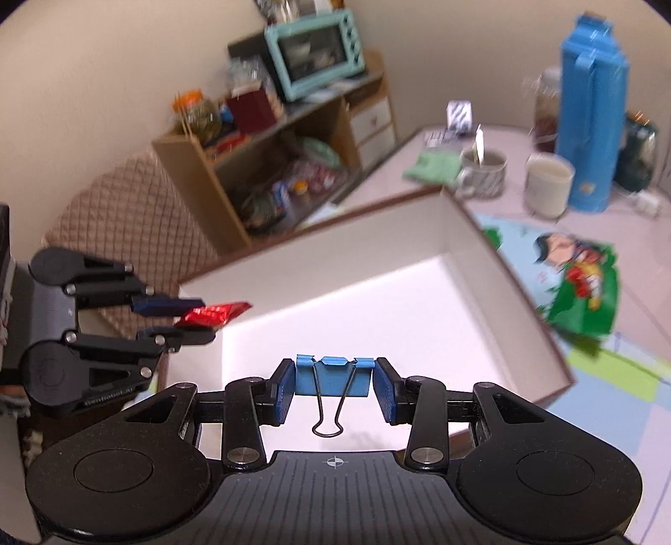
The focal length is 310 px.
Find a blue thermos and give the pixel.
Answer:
(587, 118)

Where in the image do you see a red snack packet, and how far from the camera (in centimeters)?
[212, 315], 21.7 centimeters

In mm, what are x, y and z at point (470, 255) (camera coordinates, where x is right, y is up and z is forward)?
(143, 37, 308)

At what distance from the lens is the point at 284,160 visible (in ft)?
4.07

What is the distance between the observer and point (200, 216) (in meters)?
1.01

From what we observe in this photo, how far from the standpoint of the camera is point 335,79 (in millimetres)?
1029

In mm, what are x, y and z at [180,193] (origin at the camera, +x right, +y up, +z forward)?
(-537, 337, 966)

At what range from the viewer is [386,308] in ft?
1.24

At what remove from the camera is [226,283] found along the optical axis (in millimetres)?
367

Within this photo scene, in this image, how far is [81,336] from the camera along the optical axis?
14.1 centimetres

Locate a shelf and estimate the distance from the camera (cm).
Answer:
(252, 168), 125.6 cm

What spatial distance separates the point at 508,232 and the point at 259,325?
360 millimetres

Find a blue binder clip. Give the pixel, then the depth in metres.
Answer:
(334, 375), 0.134 metres

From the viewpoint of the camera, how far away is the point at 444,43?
0.85 meters

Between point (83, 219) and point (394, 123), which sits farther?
point (394, 123)

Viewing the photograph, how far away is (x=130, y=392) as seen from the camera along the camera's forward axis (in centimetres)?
14.6

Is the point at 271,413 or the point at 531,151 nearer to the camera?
the point at 271,413

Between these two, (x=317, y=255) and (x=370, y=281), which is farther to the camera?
(x=370, y=281)

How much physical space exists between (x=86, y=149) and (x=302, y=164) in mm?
826

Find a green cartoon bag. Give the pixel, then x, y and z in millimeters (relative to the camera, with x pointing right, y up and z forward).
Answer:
[583, 285], at (269, 5, 260)

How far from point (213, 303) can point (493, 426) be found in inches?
14.94

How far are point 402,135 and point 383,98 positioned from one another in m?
0.21
